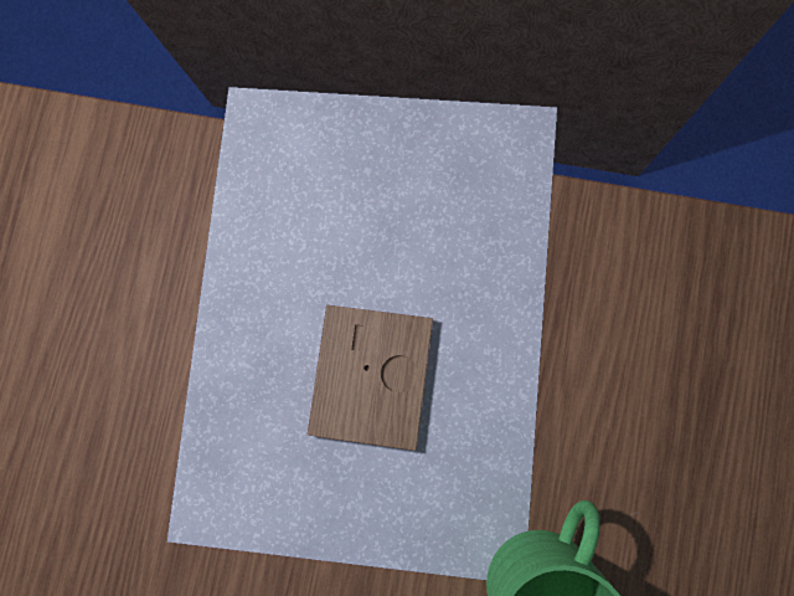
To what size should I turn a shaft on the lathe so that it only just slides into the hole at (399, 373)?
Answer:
About 1.2 inches
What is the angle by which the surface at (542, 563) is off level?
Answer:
About 89 degrees
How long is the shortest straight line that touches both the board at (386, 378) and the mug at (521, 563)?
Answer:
About 4.0 inches
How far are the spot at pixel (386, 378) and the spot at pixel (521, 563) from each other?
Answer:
About 6.9 inches
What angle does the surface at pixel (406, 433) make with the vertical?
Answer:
About 90 degrees
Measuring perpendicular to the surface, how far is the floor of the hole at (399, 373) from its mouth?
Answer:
About 0.2 inches
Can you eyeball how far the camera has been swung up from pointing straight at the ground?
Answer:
About 9 degrees
